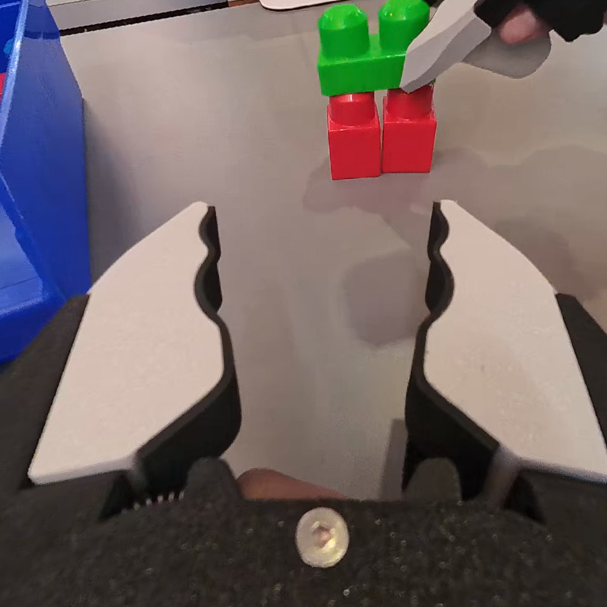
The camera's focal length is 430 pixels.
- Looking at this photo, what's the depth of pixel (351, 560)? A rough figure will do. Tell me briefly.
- Around 2 inches.
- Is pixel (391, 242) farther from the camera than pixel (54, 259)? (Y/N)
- Y.
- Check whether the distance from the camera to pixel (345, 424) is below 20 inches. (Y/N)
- Y.
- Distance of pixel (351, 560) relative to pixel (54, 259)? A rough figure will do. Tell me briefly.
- Estimated: 7 inches.
